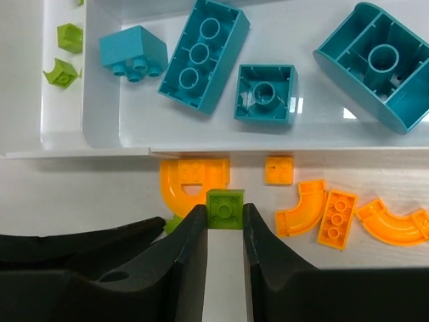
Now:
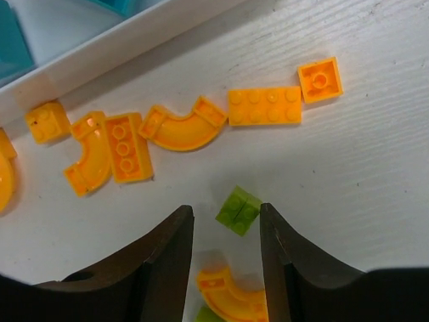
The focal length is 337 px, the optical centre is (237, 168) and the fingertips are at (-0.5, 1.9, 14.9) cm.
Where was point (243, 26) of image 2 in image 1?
out of view
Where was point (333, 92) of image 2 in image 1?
out of view
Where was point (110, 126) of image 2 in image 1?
[334, 197]
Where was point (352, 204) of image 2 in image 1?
out of view
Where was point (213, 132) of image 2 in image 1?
[419, 240]
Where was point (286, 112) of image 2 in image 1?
out of view
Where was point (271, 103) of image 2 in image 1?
out of view
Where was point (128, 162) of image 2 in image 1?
[336, 231]
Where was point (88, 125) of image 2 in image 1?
[315, 188]
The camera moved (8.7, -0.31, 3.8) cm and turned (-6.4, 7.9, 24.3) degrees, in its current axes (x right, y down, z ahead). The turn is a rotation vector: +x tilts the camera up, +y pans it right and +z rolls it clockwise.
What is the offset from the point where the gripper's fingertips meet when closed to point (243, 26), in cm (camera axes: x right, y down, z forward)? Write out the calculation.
Same point in image 1: out of view, so can't triangulate
Estimated depth ≈ 15.0 cm
Right of the camera = (x - centre x) × depth / focal length = (243 - 237) × 15.0 / 337 = 0.3 cm
Down from the camera = (y - centre y) × depth / focal length = (26 - 168) × 15.0 / 337 = -6.3 cm
From the fingertips = (right, down, depth) - fingertips = (0.3, -6.3, 15.0) - (-0.5, 1.9, 14.9) = (0.8, -8.2, 0.1) cm
Is that point where the fingertips would close? no
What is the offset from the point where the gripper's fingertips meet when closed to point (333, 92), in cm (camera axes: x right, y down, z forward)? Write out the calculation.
Same point in image 1: out of view, so can't triangulate
Estimated depth ≈ 14.3 cm
Right of the camera = (x - centre x) × depth / focal length = (333 - 237) × 14.3 / 337 = 4.1 cm
Down from the camera = (y - centre y) × depth / focal length = (92 - 168) × 14.3 / 337 = -3.2 cm
From the fingertips = (right, down, depth) - fingertips = (4.1, -3.2, 14.3) - (-0.5, 1.9, 14.9) = (4.6, -5.1, -0.6) cm
Is that point where the fingertips would close? no
